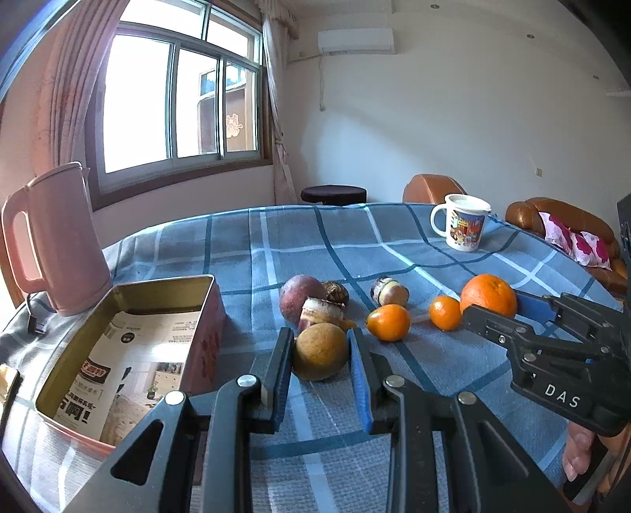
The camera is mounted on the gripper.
- Of the open gold-lined pink tin box at [118, 347] and the round brownish-yellow fruit at [320, 350], which is a longer way from the camera?
- the open gold-lined pink tin box
- Find the distance between the spot at pixel [314, 171] and the camera.
- approx. 2.54 meters
- Give me the difference in range between the spot at pixel [449, 149] and the spot at pixel [444, 233], the first being farther.
- approx. 1.57 meters
